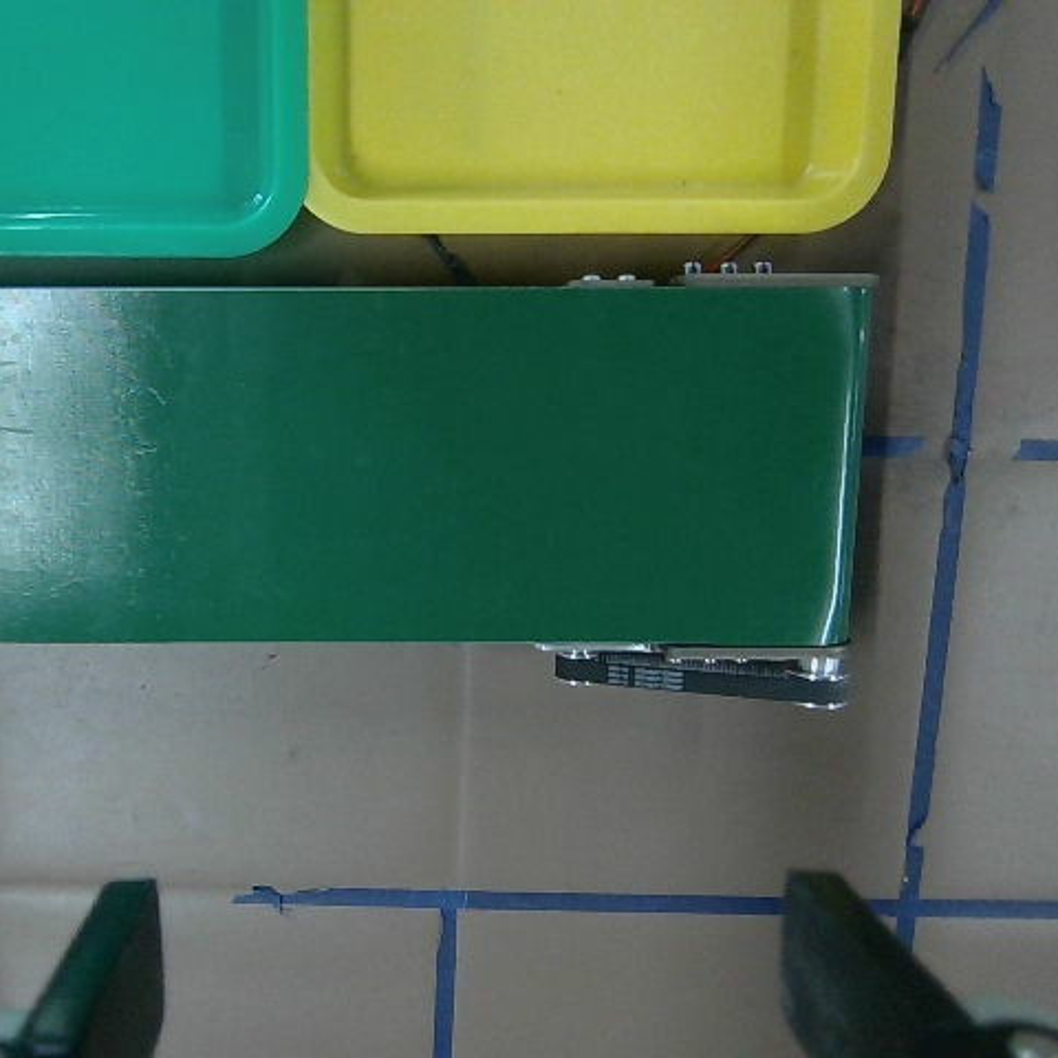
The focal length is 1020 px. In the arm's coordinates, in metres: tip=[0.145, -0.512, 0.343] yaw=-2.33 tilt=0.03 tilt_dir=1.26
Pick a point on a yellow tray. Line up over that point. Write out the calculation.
Yellow tray: at (466, 115)
Where the gripper would land: (436, 599)
Gap right in the picture ≈ 0.018 m
Gap up in the picture ≈ 0.214 m
Picture right, in the arm's axes = (cos(yaw), sin(yaw)) = (cos(-2.33), sin(-2.33)) = (-0.688, -0.725)
Picture up, in the arm's axes = (-sin(yaw), cos(yaw)) = (0.725, -0.688)
Move = gap right · picture right + gap up · picture up = 0.018 · (-0.688, -0.725) + 0.214 · (0.725, -0.688) = (0.143, -0.160) m
New position = tip + move = (0.145, -0.512) + (0.143, -0.160) = (0.288, -0.672) m
Distance to move = √(0.143² + (-0.160)²) = 0.215 m
Lined up to begin with (within 0.02 m)? 0.215 ≥ 0.02, so no
